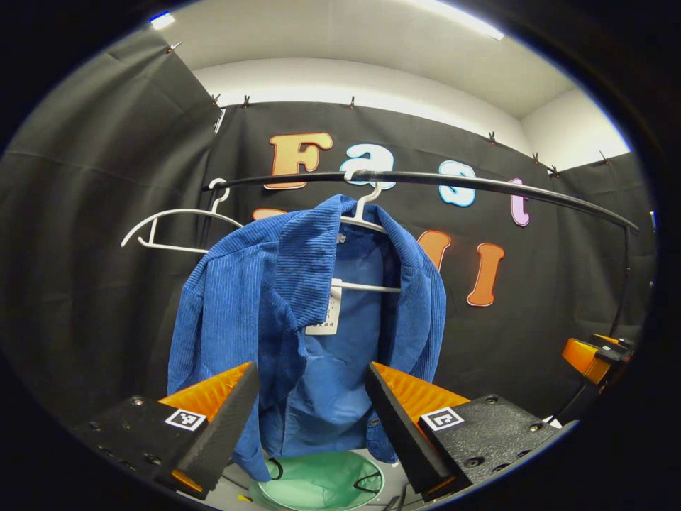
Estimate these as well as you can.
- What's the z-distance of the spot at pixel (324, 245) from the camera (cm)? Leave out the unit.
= 26.3
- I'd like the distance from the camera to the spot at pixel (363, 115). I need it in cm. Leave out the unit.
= 88.6
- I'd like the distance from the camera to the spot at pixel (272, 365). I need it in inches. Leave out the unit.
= 12.0
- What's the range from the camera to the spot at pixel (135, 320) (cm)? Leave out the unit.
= 54.9
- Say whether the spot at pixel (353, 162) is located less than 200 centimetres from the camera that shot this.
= yes
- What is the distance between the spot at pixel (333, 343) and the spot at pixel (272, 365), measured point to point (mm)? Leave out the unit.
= 109
